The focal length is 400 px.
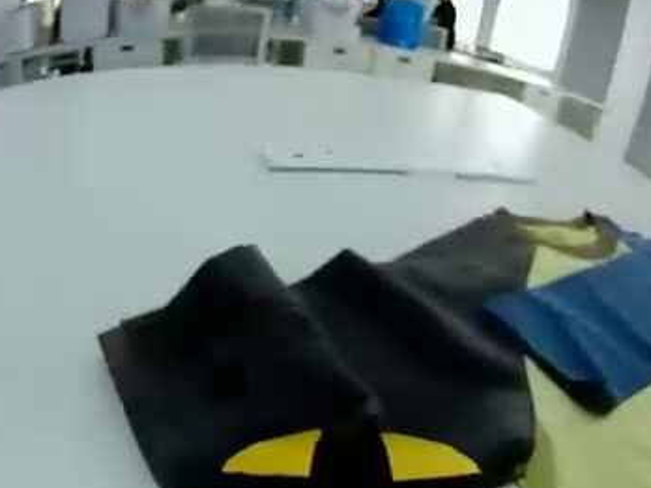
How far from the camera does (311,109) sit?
0.517 metres

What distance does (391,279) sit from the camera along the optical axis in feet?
0.638

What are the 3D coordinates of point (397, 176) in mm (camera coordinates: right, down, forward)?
(65, -61, 353)

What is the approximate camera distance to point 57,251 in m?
0.205

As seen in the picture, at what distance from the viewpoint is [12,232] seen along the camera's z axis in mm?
215

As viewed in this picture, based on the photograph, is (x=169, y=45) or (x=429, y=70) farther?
(x=429, y=70)

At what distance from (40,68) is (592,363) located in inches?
115.61

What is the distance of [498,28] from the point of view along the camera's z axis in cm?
495.5

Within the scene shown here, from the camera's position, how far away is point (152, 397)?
12.5 cm

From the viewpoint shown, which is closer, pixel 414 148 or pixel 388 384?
pixel 388 384

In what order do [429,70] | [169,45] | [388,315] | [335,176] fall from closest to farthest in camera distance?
[388,315]
[335,176]
[169,45]
[429,70]

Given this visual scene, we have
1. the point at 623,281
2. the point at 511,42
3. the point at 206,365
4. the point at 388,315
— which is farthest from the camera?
the point at 511,42

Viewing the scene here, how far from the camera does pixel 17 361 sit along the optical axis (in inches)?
5.34

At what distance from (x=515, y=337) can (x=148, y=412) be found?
167 mm

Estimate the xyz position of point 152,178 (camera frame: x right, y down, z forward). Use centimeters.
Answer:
(-14.0, -5.4, 29.8)

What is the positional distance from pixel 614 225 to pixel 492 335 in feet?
0.836

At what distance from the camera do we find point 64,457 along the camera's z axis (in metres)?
0.106

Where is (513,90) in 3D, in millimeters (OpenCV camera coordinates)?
(1379, -1168, 2579)

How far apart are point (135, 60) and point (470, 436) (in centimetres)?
221.1

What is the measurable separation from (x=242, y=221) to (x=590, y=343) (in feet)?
0.725

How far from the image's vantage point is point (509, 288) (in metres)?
0.212

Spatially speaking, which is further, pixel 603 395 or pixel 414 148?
pixel 414 148
